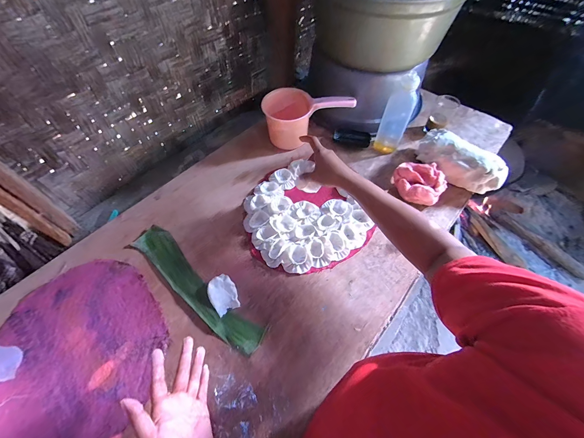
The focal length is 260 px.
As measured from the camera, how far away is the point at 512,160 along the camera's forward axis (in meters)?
1.598

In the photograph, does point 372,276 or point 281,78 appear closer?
point 372,276

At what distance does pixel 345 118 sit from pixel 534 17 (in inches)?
55.25

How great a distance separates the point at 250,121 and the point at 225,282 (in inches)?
29.43

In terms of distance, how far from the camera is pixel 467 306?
0.333 meters

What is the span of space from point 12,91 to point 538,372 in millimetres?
885

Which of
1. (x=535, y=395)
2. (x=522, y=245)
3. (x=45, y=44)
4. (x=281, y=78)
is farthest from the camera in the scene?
(x=522, y=245)

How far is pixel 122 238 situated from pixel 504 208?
2047 mm

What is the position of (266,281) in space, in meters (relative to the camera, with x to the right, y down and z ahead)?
(-0.055, 0.136, 0.570)

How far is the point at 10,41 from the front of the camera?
482mm

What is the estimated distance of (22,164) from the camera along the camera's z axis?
1.959ft

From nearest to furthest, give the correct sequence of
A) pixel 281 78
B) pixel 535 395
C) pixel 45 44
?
pixel 535 395 → pixel 45 44 → pixel 281 78

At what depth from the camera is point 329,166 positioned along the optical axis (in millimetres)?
521

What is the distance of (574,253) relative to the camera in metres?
1.544

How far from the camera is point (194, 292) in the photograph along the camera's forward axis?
21.66 inches

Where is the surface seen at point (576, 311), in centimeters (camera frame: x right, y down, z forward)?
(21.4, 6.9, 19.6)

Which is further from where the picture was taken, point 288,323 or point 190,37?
point 190,37

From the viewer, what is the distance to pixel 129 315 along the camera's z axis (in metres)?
0.528

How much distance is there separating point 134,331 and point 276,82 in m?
0.939

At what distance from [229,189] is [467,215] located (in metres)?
1.592

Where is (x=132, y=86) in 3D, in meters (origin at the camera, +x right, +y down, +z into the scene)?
(-0.414, -0.345, 0.679)

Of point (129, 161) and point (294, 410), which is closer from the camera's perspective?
point (294, 410)

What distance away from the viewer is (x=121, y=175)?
31.21 inches
